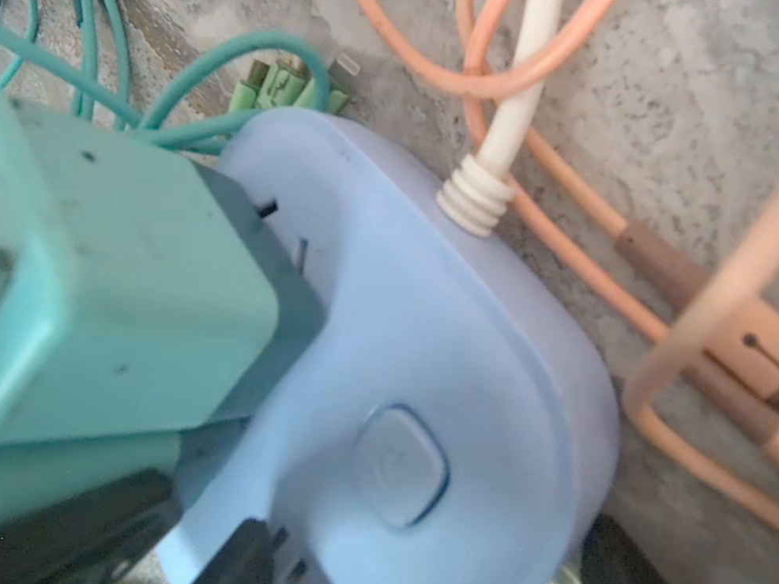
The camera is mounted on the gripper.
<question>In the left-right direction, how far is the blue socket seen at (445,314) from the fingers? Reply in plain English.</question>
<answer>For the blue socket seen at (445,314): 0.4 centimetres to the right.</answer>
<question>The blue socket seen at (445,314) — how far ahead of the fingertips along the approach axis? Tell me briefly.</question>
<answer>Roughly 0.7 centimetres.</answer>
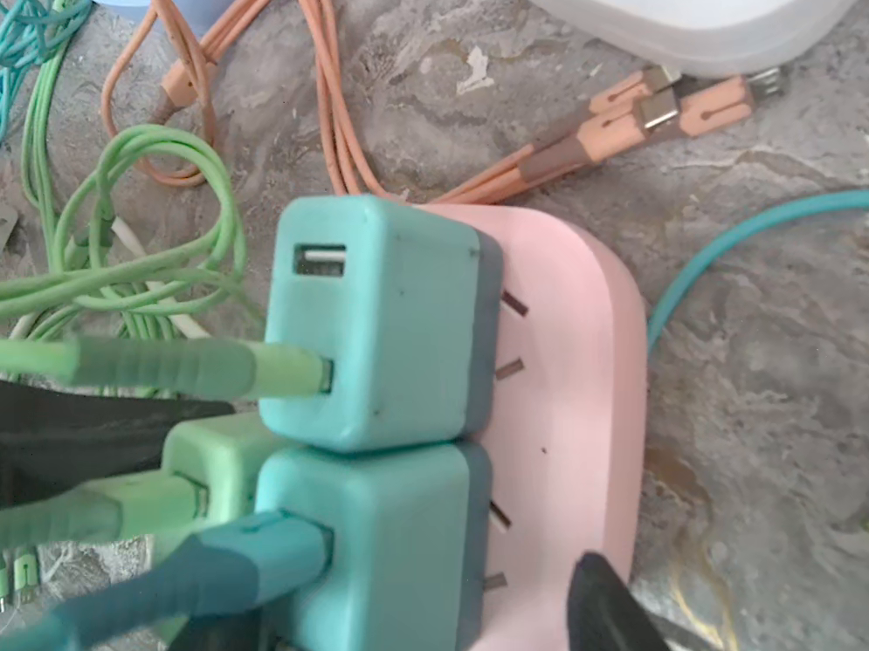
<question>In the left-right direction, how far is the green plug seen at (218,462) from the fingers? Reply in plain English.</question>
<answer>For the green plug seen at (218,462): 3.2 centimetres to the left.</answer>
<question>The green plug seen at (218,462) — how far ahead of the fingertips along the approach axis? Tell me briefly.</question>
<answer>Roughly 1.9 centimetres.</answer>
